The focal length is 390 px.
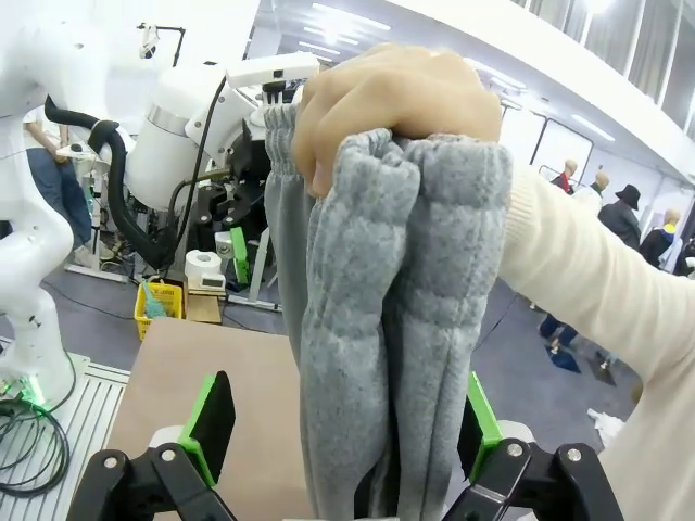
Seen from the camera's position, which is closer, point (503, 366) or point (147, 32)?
point (147, 32)

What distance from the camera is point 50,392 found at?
65.0cm

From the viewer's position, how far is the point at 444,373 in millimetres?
94

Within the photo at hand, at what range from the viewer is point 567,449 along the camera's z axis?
8.6cm

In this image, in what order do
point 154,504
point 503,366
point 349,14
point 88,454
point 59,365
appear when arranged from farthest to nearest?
1. point 349,14
2. point 503,366
3. point 59,365
4. point 88,454
5. point 154,504

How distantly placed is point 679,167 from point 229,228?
5.859 meters

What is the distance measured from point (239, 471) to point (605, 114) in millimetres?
5195

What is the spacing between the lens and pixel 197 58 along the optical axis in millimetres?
3211

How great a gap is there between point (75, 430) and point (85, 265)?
81.04 inches

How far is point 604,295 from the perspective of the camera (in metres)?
0.325

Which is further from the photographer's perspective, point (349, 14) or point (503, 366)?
point (349, 14)

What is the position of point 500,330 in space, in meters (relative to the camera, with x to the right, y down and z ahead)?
(1.295, 0.504, 3.154)

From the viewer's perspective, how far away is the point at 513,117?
539.4 cm

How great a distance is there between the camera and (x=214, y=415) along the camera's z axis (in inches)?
4.52

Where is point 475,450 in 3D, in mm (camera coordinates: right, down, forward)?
(37, 52, 102)

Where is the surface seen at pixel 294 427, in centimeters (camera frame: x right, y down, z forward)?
(-10.0, 29.6, 70.4)

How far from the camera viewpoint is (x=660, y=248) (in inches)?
104.86

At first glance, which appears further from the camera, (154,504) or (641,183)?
(641,183)

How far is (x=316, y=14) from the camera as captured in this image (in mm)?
4719

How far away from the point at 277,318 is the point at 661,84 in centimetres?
519.4

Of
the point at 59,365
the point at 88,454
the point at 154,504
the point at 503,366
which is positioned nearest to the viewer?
the point at 154,504

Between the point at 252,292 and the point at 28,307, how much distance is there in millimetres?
2019

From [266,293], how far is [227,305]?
34.3cm
